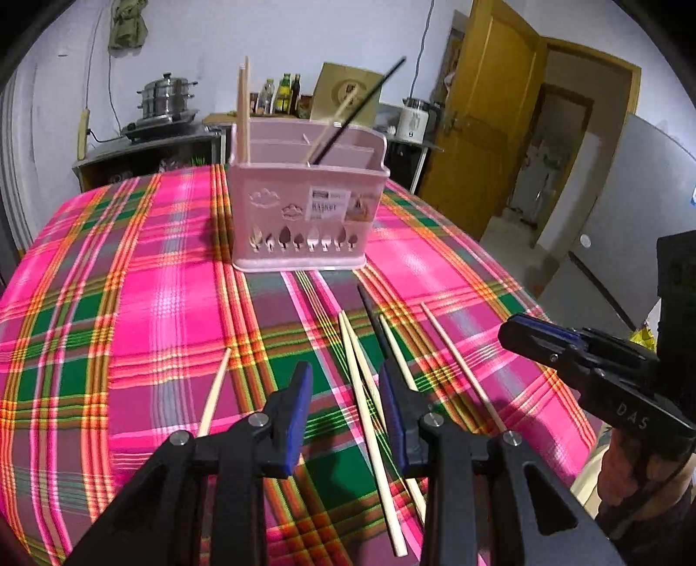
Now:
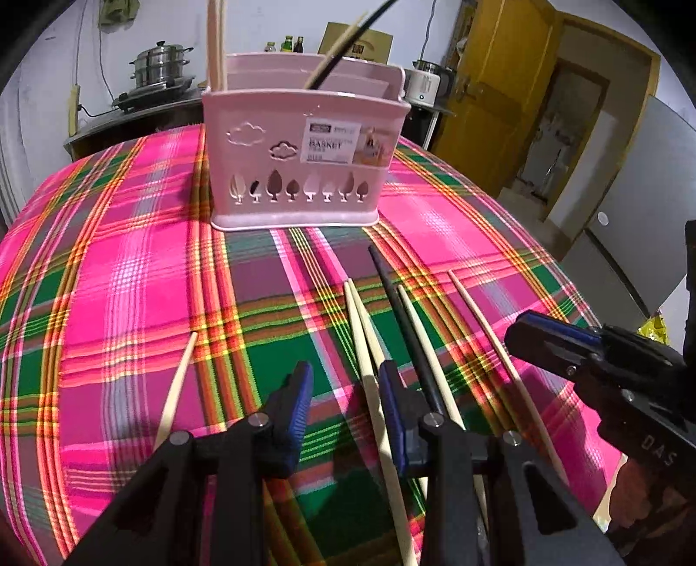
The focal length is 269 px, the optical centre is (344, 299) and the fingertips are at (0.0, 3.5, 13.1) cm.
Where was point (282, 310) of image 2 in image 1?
[293, 333]
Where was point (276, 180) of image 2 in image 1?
[286, 233]
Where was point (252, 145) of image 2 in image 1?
[269, 207]
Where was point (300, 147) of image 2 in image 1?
[305, 209]
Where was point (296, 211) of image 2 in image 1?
[301, 257]
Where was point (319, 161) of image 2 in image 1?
[319, 220]
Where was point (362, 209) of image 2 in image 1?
[352, 255]
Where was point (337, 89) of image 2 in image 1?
[333, 162]
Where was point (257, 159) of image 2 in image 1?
[272, 217]
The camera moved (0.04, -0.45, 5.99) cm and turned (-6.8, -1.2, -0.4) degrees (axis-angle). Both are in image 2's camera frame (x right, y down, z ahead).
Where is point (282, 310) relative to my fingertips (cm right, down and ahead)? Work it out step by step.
In image 1: (293, 333)
Lens distortion: small
With the camera's turn undone = (293, 333) rotated by (6.8, 1.2, 0.4) degrees = (299, 300)
Shift in x = 299 - 282 = 17 px
Pixels from centre = 299 - 344 = -45 px
Depth = (focal length * move right - pixels from centre * move ahead) / shift = (269 * 0.04 - (-45) * 5.99) / 17 = (10.76 - (-269.55)) / 17 = 280.31 / 17 = 16.5 cm
Right of the camera = (x - centre x) * depth / focal length = (282 - 344) * 16.5 / 269 = -3.8 cm
Down from the camera = (y - centre y) * depth / focal length = (310 - 299) * 16.5 / 269 = 0.7 cm
Offset = (right, down, depth) - fingertips = (-3.8, 0.7, 16.5) - (0.0, 3.5, 13.1) = (-3.8, -2.8, 3.4) cm
If I closed now, would that point be between the fingertips? no
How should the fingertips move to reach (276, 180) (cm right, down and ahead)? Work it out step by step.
In image 1: (286, 233)
Lens distortion: too large to triangulate
Estimated depth ~ 17.7 cm
Right of the camera ~ -4.9 cm
Down from the camera ~ -8.7 cm
Offset = (right, down, depth) - fingertips = (-4.9, -8.7, 17.7) - (0.0, 3.5, 13.1) = (-4.9, -12.2, 4.6) cm
If I closed now, would that point be between the fingertips? no
